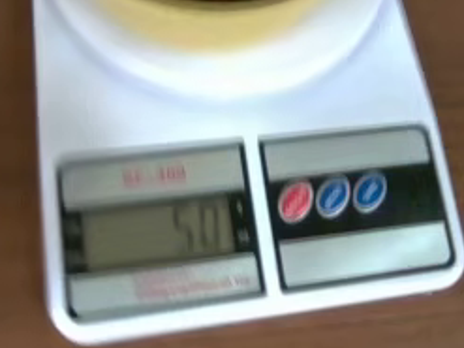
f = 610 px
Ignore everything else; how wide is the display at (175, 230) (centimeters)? approximately 2.0 cm
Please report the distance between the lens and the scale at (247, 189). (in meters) approximately 0.224 m
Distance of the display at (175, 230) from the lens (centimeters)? approximately 21.7 cm
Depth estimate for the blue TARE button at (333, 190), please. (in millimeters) approximately 229 mm
